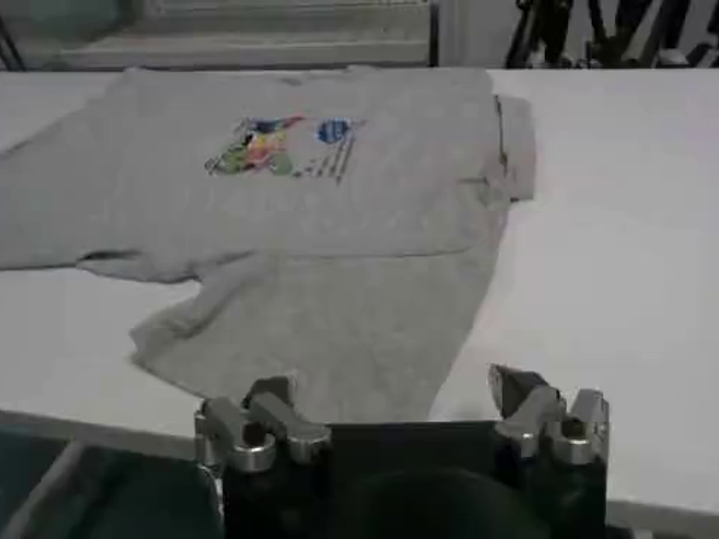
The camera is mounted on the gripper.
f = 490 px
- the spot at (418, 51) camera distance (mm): 1023
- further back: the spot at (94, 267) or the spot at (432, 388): spot at (94, 267)
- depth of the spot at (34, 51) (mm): 1179
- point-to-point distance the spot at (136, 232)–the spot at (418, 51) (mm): 809
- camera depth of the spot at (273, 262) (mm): 354
